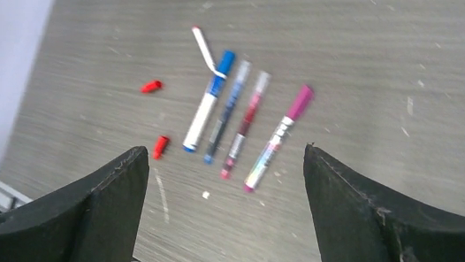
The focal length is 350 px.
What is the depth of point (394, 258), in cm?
6.7
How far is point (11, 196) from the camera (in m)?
0.664
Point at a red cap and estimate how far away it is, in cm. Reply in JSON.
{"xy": [163, 142], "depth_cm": 48.5}
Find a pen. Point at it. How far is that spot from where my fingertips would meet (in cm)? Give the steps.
Where the fingertips would meet: at (222, 152), depth ≈ 14.9 cm
Pen: at (304, 97), depth ≈ 39.4 cm
Ahead = object depth - fingertip depth = 39.4 - 14.9 = 24.5 cm
Right of the fingertips ≈ 8.9 cm
Down from the fingertips ≈ -3.2 cm
Total distance = sqrt(ahead^2 + right^2 + down^2) = sqrt(24.5^2 + 8.9^2 + (-3.2)^2) = 26.3 cm
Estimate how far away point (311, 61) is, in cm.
40.9
